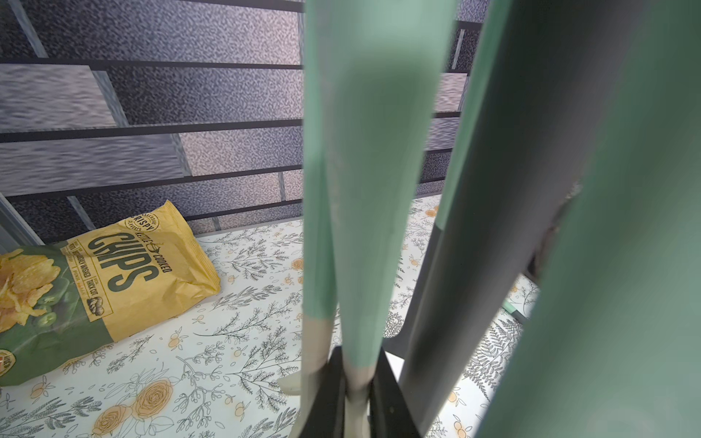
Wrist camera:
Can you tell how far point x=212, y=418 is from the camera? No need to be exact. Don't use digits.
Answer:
Twenty-eight centimetres.
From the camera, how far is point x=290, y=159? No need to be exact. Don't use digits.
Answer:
Fifty-four centimetres.
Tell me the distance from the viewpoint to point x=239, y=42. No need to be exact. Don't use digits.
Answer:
Forty centimetres.
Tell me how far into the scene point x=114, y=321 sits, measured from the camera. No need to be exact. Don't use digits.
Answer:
Thirty-two centimetres.
